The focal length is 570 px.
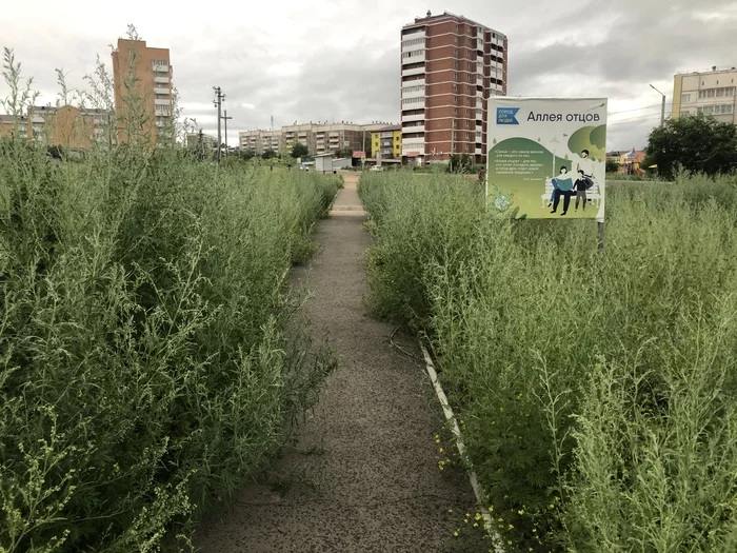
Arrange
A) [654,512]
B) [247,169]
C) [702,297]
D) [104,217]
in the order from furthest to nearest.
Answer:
[247,169]
[702,297]
[104,217]
[654,512]

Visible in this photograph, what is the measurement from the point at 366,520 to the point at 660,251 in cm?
399

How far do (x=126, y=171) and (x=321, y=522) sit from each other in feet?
8.52

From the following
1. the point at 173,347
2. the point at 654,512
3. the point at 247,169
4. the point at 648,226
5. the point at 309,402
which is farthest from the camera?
the point at 247,169

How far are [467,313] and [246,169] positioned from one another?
251 inches

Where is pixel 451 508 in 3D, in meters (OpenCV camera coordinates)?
(0.49, 1.37, 3.38)

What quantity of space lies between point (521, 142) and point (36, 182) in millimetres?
5839

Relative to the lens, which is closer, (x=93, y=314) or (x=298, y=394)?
(x=93, y=314)

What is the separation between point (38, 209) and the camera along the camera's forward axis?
3322 millimetres

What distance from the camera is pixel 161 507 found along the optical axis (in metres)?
2.19

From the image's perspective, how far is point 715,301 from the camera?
4.27 metres

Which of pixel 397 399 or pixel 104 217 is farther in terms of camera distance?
pixel 397 399

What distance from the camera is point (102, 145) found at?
400 centimetres

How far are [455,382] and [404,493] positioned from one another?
3.20 feet

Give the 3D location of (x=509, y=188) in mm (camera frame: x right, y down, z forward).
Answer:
(1828, -1150, 7406)

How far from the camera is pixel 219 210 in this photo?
4105 millimetres

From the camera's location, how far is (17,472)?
2.04 meters

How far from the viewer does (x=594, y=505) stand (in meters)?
2.04

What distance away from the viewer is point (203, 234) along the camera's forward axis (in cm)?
350

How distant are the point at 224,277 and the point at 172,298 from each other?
0.32 m

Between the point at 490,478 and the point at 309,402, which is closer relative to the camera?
the point at 490,478

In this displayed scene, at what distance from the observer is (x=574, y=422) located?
2959 mm

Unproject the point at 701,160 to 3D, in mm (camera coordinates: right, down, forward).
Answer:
(21830, -7587, 37312)
